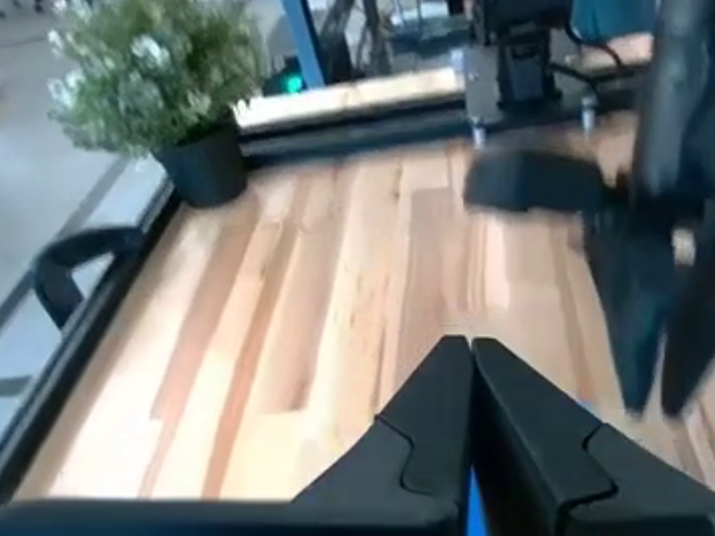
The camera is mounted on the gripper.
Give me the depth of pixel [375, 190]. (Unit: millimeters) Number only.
619

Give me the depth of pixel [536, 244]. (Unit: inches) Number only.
19.5

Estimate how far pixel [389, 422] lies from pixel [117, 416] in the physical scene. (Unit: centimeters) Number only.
43.4

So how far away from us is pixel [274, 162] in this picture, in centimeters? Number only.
70.6

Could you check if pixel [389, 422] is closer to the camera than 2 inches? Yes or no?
No

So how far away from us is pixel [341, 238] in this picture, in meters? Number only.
0.568

